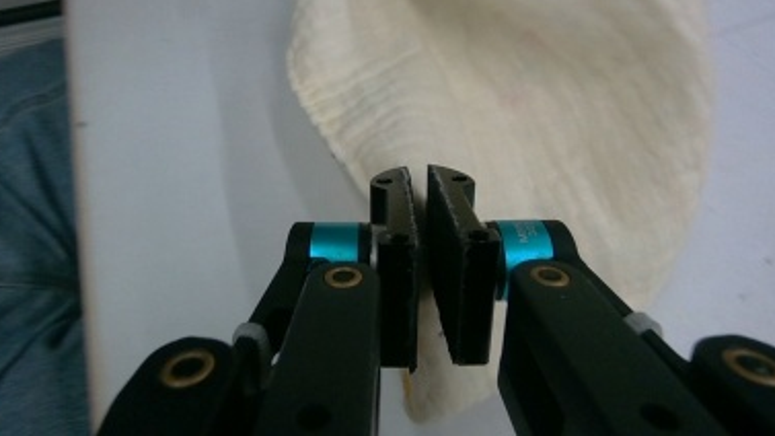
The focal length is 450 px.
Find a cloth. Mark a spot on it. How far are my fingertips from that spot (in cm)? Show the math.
Where the fingertips would meet: pixel (406, 214), depth ≈ 11.2 cm
Cloth: pixel (498, 60), depth ≈ 19.5 cm
Ahead = object depth - fingertip depth = 19.5 - 11.2 = 8.3 cm
Right of the fingertips ≈ 4.7 cm
Down from the fingertips ≈ -6.2 cm
Total distance = √(ahead² + right² + down²) = √(8.3² + 4.7² + (-6.2)²) = 11.4 cm
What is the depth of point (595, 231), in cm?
15.5
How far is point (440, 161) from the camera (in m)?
0.17
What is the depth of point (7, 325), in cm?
24.7
